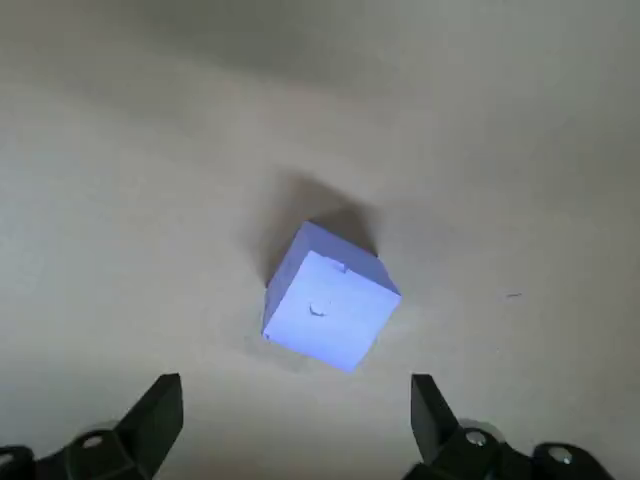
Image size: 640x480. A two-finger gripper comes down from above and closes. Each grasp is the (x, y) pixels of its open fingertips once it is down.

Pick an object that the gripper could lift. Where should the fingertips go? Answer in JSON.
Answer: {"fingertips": [[288, 223], [404, 284]]}

